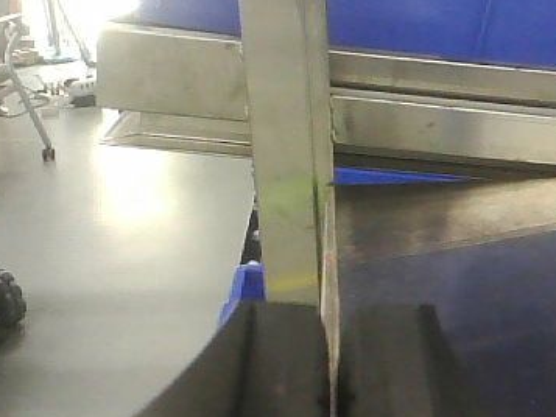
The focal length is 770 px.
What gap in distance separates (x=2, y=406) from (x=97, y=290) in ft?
1.41

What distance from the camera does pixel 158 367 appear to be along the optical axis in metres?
1.71

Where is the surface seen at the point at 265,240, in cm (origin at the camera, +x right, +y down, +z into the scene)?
(-1.0, 2.5, 61.8)

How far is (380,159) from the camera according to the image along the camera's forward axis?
618 millimetres

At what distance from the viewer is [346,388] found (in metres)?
0.09

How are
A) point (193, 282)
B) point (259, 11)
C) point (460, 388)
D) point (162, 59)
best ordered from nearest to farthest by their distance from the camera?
1. point (460, 388)
2. point (259, 11)
3. point (162, 59)
4. point (193, 282)

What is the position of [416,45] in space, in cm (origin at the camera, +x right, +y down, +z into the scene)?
(12.5, -14.7, 68.6)

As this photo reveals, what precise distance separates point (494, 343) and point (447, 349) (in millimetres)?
279

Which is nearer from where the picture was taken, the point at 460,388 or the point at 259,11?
the point at 460,388

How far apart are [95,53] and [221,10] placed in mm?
111

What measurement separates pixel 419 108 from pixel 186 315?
136.6 centimetres

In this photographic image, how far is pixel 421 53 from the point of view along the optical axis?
0.67m

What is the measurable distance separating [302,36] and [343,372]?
49.0 centimetres

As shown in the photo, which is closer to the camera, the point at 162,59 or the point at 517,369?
the point at 517,369

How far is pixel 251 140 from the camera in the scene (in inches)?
23.29

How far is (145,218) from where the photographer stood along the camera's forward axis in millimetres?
2380

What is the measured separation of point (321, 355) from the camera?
102mm

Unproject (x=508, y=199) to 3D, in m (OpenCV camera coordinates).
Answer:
(0.172, -0.006, 0.567)

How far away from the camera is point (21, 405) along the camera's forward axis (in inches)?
62.78

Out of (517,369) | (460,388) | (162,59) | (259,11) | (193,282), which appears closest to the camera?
(460,388)

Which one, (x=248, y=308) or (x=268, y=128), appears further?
(x=268, y=128)

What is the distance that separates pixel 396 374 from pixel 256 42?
49.4cm

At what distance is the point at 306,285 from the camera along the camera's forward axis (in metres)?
0.64
